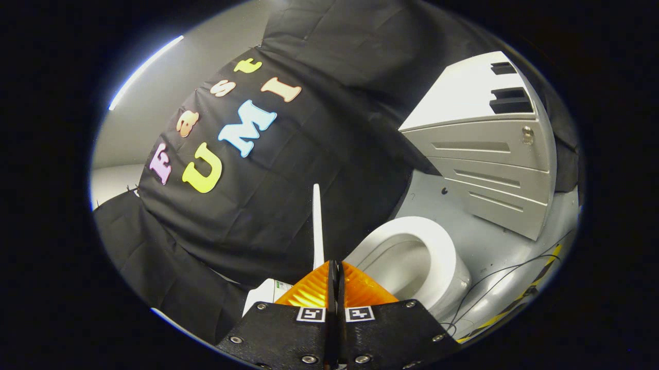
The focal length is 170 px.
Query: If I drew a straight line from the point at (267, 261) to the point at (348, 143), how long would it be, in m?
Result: 1.090 m
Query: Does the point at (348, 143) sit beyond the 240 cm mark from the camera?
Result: nope
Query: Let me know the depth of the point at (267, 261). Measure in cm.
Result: 99.0 cm
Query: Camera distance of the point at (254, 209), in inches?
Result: 38.0 in
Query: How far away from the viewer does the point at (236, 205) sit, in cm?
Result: 93.1 cm
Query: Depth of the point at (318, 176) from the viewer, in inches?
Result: 42.3 in
